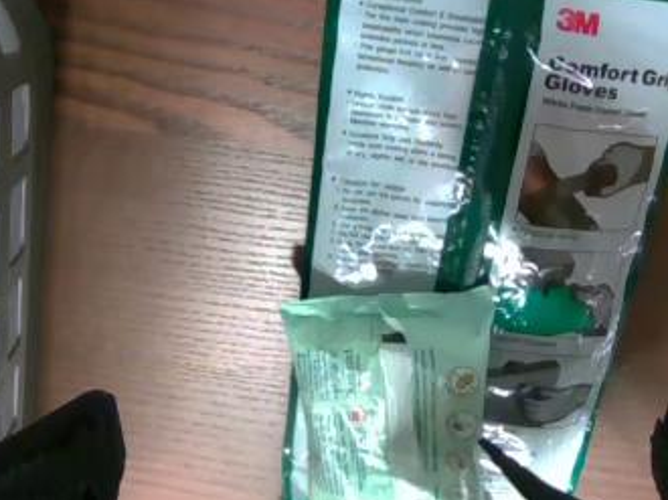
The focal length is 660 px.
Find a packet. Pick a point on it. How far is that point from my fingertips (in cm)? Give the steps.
Where the fingertips would meet: at (373, 430), depth ≈ 9.5 cm
Packet: at (389, 349), depth ≈ 25.6 cm
Ahead = object depth − fingertip depth = 25.6 − 9.5 = 16.1 cm
Right of the fingertips ≈ 0.5 cm
Down from the fingertips ≈ 2.5 cm
Total distance = √(ahead² + right² + down²) = √(16.1² + 0.5² + 2.5²) = 16.3 cm
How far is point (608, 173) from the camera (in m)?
0.248
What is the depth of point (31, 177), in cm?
22.6
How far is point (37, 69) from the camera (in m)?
0.223
